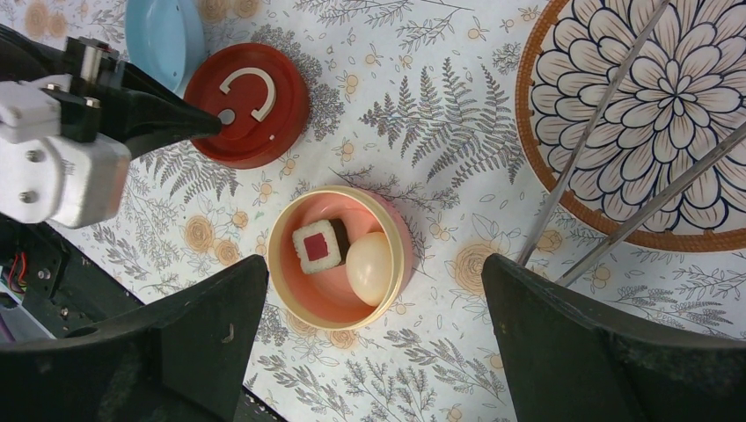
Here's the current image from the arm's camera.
**Question:** Which way, right or left, should the patterned dish seen at (x=676, y=109) be pushed, as seen from the camera, to bring it to the middle of the picture?
**Answer:** left

**Question:** Suppose a grasp at the current spot misses the red lid. Seen from the camera, which side of the red lid did the empty grasp land on, left or right?
**Answer:** right

**Question:** Drag the red lid horizontally toward the nearest side edge of the frame. Which of its sides is at the front, left or right?
**Answer:** left

